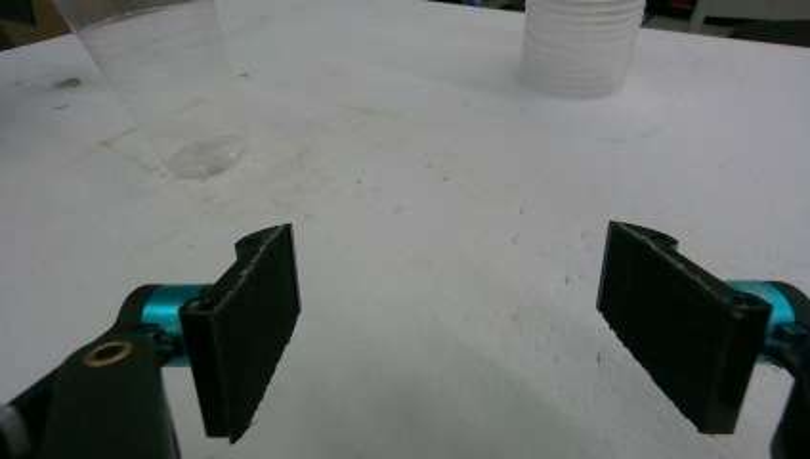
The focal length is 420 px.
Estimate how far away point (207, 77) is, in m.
0.20
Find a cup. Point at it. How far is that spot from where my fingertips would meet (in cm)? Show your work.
Where the fingertips would meet: at (437, 253), depth ≈ 11.2 cm
Cup: at (153, 43), depth ≈ 18.0 cm
Forward = object depth − fingertip depth = 18.0 − 11.2 = 6.8 cm
Right of the fingertips ≈ -11.8 cm
Down from the fingertips ≈ -8.8 cm
Total distance = √(forward² + right² + down²) = √(6.8² + (-11.8)² + (-8.8)²) = 16.2 cm
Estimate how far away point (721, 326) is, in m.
0.06
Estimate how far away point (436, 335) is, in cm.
14.3
